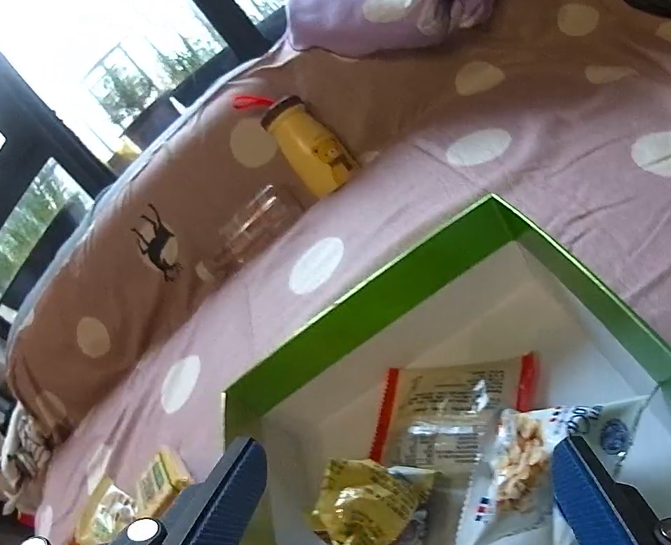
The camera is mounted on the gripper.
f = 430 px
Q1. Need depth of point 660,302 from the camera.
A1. 18.9 centimetres

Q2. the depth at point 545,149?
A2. 34.3 centimetres

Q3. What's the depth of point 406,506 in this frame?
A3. 17.0 centimetres

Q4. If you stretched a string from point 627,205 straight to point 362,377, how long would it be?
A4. 21.8 centimetres

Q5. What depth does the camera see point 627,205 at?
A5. 24.9 centimetres

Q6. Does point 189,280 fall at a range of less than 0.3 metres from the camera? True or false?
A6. false

